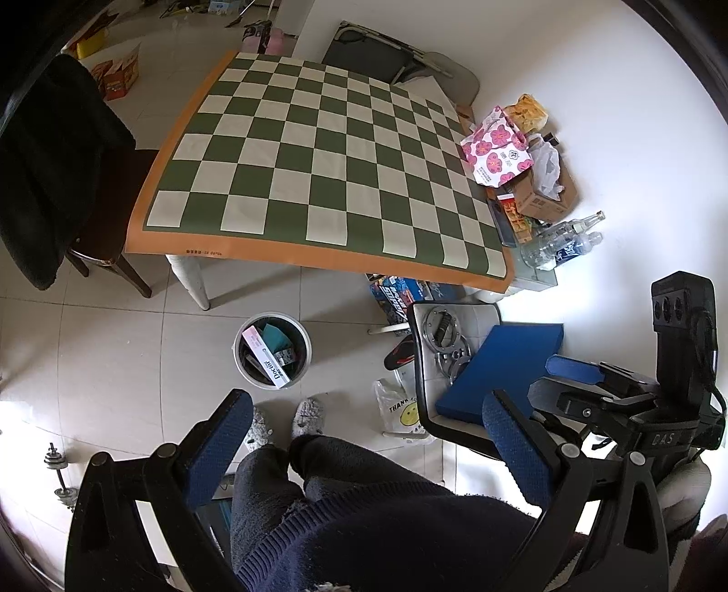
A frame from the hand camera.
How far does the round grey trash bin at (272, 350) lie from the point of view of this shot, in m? Depth: 0.866 metres.
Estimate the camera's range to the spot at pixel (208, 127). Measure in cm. 41.9 centimetres or so.
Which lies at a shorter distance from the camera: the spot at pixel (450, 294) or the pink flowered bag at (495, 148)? The pink flowered bag at (495, 148) is closest.
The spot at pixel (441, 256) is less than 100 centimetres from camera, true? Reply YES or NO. YES.
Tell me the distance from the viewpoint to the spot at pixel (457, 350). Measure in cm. 93.7 centimetres or so.
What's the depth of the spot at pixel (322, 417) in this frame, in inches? It's roughly 41.9 inches from the lens.
